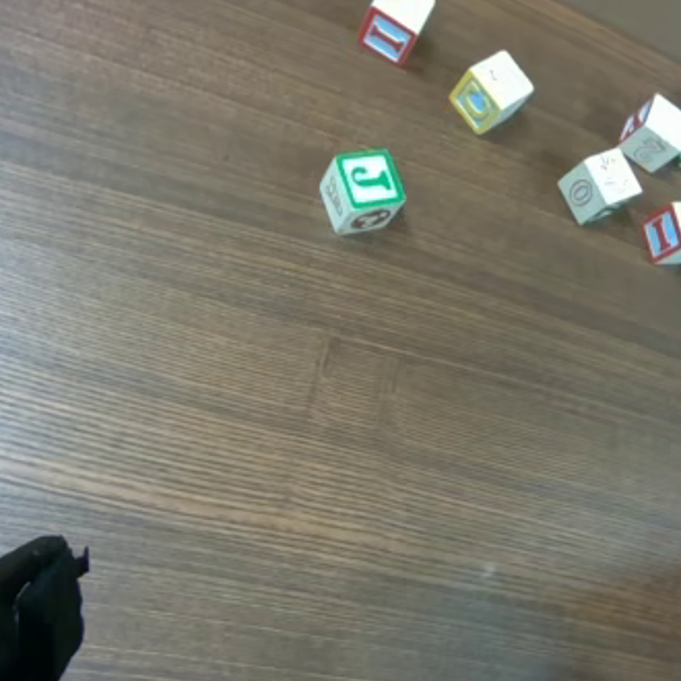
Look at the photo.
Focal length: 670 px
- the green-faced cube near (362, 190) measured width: 40 mm
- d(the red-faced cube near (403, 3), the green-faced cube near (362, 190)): 122 mm
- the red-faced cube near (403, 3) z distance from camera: 365 mm
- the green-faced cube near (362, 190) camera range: 323 mm
